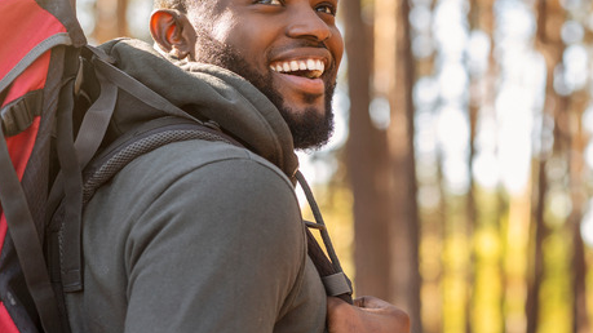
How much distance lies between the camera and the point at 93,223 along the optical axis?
176 centimetres

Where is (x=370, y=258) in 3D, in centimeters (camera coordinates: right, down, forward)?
(92, 115, 1188)

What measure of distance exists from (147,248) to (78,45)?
1.79 ft

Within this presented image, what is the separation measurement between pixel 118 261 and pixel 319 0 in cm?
86

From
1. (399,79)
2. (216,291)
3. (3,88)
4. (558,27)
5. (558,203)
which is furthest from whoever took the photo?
(558,203)

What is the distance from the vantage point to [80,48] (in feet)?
6.30

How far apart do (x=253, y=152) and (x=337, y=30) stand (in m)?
0.63

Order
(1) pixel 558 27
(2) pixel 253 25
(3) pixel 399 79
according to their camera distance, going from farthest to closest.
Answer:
(1) pixel 558 27 > (3) pixel 399 79 > (2) pixel 253 25

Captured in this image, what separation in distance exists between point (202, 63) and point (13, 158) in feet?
1.62

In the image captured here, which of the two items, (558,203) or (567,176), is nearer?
(567,176)

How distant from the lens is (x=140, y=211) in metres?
1.61

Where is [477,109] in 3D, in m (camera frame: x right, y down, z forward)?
(4.92, -1.57, 25.88)

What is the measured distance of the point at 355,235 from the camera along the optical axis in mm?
11682

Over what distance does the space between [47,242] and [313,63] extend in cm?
73

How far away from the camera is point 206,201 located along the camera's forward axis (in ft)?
5.00

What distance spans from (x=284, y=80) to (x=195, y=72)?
0.24 m

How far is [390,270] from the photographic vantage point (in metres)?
16.2

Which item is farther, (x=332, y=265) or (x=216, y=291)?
(x=332, y=265)

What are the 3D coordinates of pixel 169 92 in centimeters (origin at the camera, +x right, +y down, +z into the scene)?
(-25, -15, 191)

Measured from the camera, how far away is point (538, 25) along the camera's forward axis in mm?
22762

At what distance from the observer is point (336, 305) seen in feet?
6.27

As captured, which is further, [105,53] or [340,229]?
[340,229]

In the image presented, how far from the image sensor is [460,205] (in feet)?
132
